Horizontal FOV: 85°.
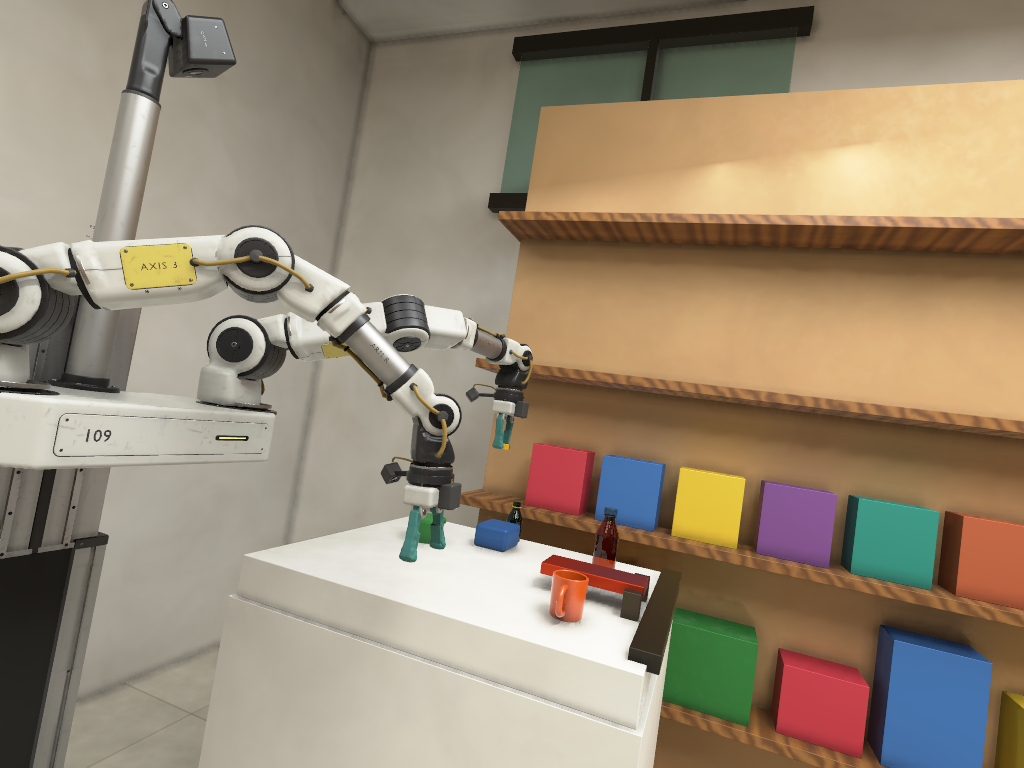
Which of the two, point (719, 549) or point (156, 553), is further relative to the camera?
point (156, 553)

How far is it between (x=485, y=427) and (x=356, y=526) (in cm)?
81.7

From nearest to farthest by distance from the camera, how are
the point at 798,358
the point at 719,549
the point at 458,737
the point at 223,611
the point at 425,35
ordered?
1. the point at 458,737
2. the point at 719,549
3. the point at 798,358
4. the point at 223,611
5. the point at 425,35

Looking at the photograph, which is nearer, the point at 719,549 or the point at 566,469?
the point at 719,549

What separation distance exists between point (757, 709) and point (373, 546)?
1.209m

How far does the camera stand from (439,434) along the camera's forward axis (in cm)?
79.3

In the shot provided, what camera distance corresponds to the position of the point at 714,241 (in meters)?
1.763

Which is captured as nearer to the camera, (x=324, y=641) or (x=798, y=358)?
(x=324, y=641)

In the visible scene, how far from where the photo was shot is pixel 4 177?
1.563m

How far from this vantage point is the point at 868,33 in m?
2.131

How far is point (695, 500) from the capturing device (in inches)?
63.66

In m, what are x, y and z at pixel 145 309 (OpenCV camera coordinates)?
(-1.310, -0.266, 1.985)

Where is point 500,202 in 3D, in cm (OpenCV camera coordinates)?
(-5.2, -82.4, 252.4)

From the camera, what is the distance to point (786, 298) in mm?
1700

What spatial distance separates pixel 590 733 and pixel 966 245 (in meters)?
1.587

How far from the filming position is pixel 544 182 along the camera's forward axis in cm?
201.5

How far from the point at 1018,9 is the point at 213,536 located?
3.685 metres

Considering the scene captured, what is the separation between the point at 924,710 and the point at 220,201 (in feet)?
9.184

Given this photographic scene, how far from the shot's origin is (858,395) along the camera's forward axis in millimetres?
1608

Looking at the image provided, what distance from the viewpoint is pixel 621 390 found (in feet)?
6.045

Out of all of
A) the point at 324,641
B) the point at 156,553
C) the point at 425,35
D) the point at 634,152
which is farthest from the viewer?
the point at 425,35

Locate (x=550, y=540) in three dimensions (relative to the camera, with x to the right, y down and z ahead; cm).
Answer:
(13.0, 52.7, 187.2)

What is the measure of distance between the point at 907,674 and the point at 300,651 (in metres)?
1.452
